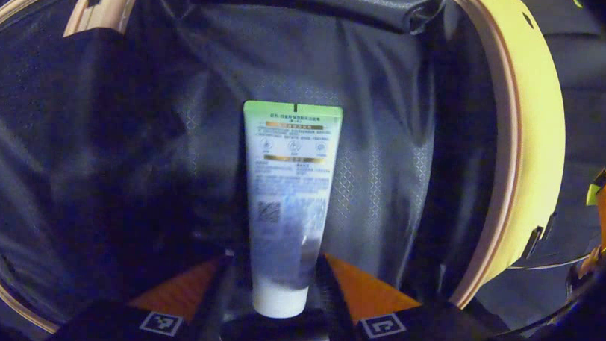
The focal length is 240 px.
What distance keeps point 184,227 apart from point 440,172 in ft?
0.59

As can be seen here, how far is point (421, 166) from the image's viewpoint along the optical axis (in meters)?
0.16

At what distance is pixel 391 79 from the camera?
0.15 meters

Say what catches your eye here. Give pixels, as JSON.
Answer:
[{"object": "suitcase", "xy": [506, 108]}]

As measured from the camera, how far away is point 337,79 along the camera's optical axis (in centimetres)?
13.5

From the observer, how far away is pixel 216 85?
12.1 cm

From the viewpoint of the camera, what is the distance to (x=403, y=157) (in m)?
0.16

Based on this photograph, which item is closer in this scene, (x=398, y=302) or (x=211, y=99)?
(x=398, y=302)

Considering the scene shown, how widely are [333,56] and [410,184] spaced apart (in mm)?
112

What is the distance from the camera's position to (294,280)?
0.13m

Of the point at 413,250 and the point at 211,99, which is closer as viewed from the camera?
the point at 211,99

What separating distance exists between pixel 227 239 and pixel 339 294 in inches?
3.00

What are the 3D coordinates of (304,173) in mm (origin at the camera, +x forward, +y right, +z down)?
(117, 1, 2)

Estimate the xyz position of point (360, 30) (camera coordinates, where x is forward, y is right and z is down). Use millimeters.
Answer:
(136, 42, -107)

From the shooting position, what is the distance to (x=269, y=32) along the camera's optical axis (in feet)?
0.39

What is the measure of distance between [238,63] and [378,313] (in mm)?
154

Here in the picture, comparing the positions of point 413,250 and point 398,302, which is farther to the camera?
point 413,250

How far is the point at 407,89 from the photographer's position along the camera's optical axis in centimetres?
15.1
